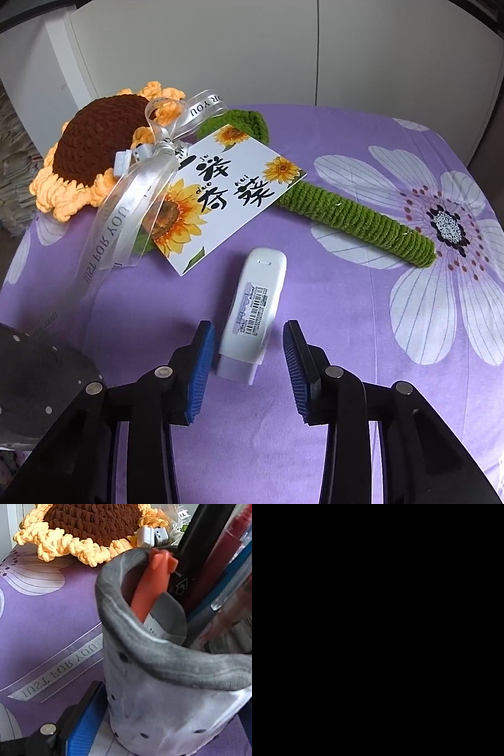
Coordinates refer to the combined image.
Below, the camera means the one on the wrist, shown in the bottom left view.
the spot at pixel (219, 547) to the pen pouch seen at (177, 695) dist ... 6.0 centimetres
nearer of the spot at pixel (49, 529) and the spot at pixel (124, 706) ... The spot at pixel (124, 706)
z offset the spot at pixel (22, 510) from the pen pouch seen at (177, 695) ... 46.6 centimetres
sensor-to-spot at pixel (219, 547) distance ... 8.0 centimetres
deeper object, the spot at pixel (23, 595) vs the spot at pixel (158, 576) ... The spot at pixel (23, 595)
